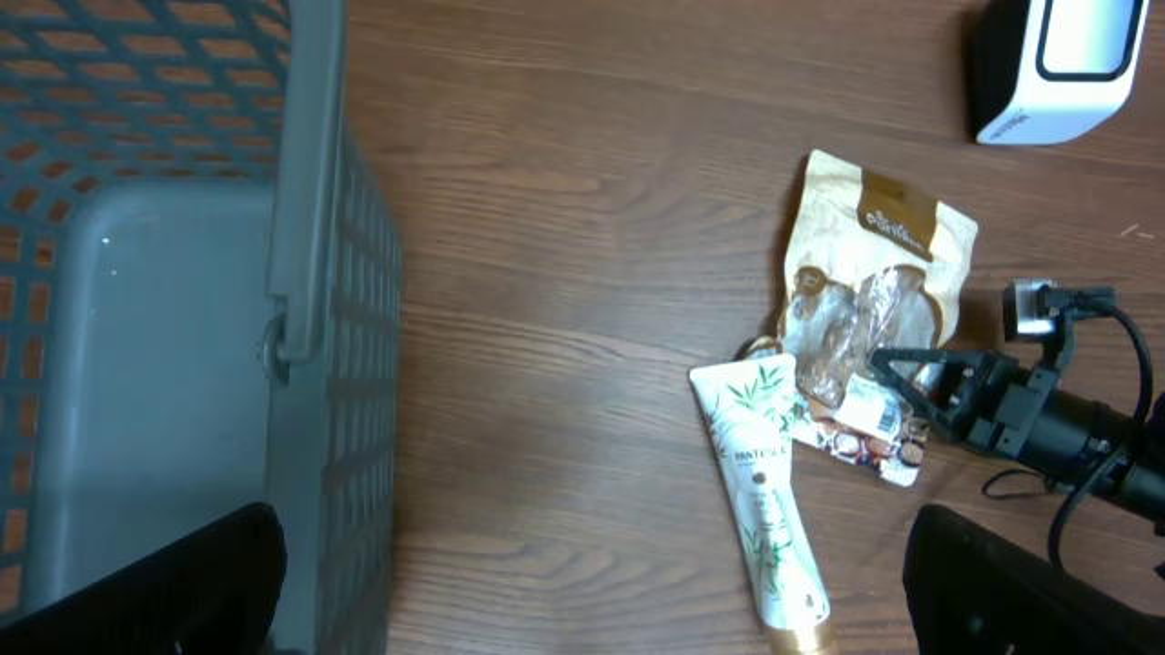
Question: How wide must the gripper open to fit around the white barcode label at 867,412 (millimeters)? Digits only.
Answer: 46

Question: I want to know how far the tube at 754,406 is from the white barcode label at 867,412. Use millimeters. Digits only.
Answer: 85

